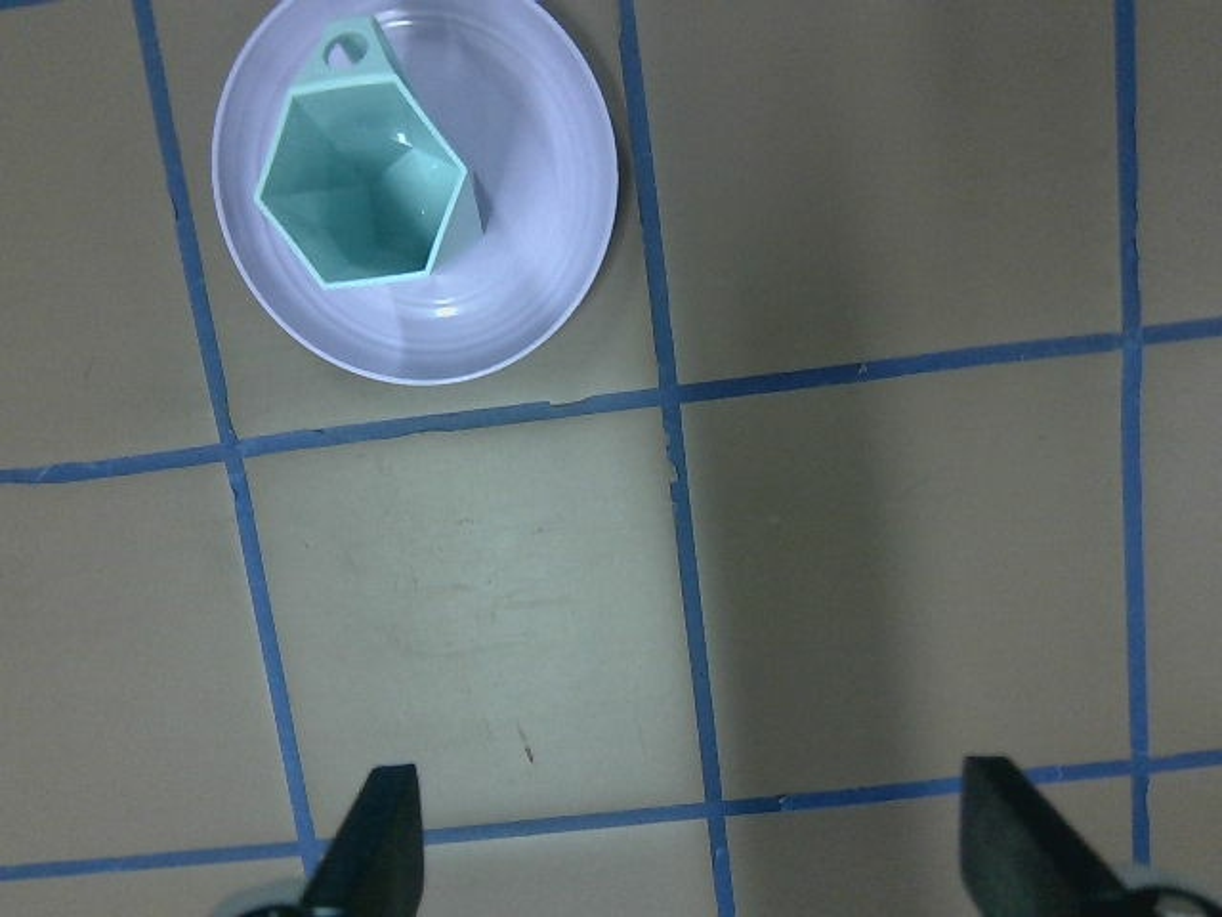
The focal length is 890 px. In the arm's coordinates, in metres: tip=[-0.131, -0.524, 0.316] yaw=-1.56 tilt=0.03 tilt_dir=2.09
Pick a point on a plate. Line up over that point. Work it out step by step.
Plate: at (493, 71)
Going straight down, the gripper lands at: (659, 490)
Offset right in the image ≈ -0.079 m
Offset up in the image ≈ 0.216 m
Image right, in the arm's axes = (cos(yaw), sin(yaw)) = (cos(-1.56), sin(-1.56)) = (0.011, -1.000)
Image up, in the arm's axes = (-sin(yaw), cos(yaw)) = (1.000, 0.011)
Move = offset right · image right + offset up · image up = -0.079 · (0.011, -1.000) + 0.216 · (1.000, 0.011) = (0.215, 0.081) m
Goal = tip + move = (-0.131, -0.524) + (0.215, 0.081) = (0.084, -0.443) m
Length of the move = √(0.215² + 0.081²) = 0.230 m
Lined up before the move (within 0.02 m)? 0.230 ≥ 0.02, so no
